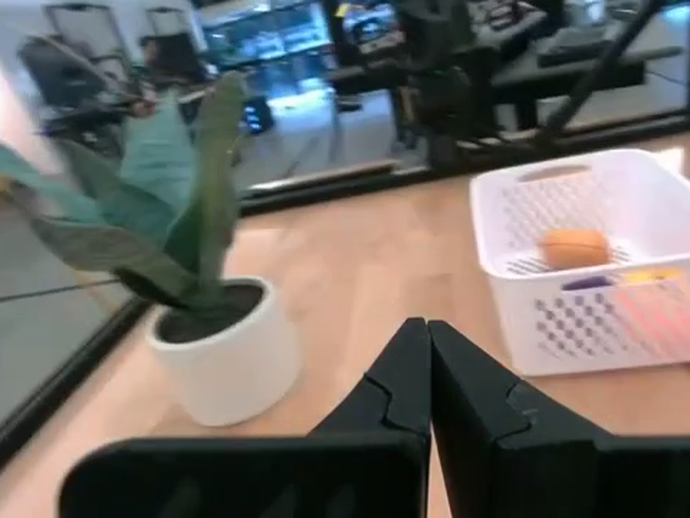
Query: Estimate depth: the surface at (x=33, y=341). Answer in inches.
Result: 102.0 inches
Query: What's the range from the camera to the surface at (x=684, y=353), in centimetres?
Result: 26.2 centimetres
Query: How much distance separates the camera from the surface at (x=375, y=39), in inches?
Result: 20.1 inches
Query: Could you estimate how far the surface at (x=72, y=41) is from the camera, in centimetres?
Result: 401.9 centimetres
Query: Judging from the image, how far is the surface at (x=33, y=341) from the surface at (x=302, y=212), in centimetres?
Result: 249.5 centimetres
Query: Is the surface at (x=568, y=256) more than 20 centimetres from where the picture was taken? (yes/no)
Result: Yes
